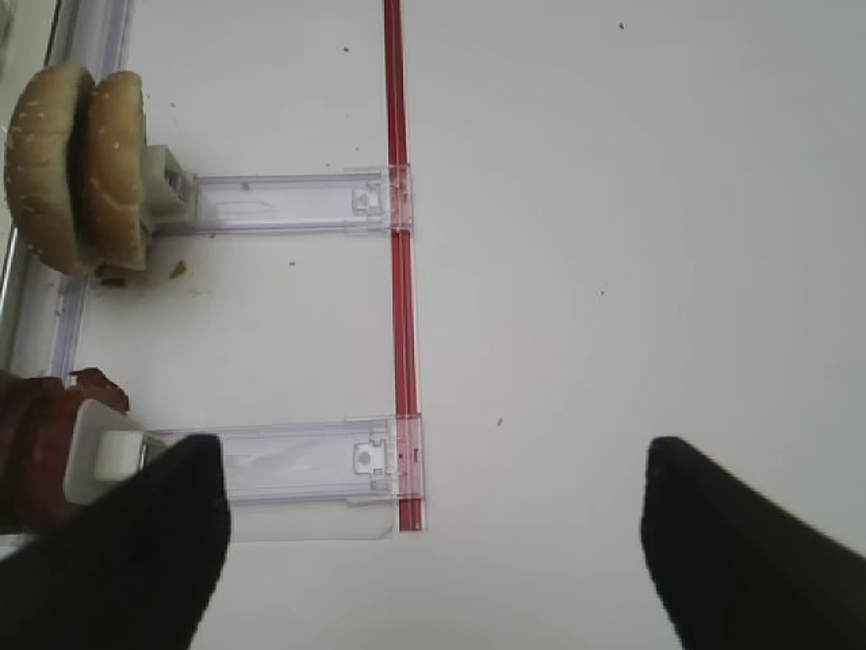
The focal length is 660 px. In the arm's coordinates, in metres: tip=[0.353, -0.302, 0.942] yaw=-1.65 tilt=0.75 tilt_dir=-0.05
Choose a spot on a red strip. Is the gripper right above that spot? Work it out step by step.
Red strip: at (398, 156)
Where the gripper would land: (443, 533)
Error right in the image ≈ -0.025 m
Error up in the image ≈ 0.199 m
Image right, in the arm's axes = (cos(yaw), sin(yaw)) = (cos(-1.65), sin(-1.65)) = (-0.079, -0.997)
Image up, in the arm's axes = (-sin(yaw), cos(yaw)) = (0.997, -0.079)
Move = error right * image right + error up * image up = -0.025 * (-0.079, -0.997) + 0.199 * (0.997, -0.079) = (0.200, 0.009) m
Target = tip + move = (0.353, -0.302) + (0.200, 0.009) = (0.553, -0.293) m
Length of the move = sqrt(0.200^2 + 0.009^2) = 0.200 m
Lined up (within 0.02 m)? 0.200 >= 0.02, so no
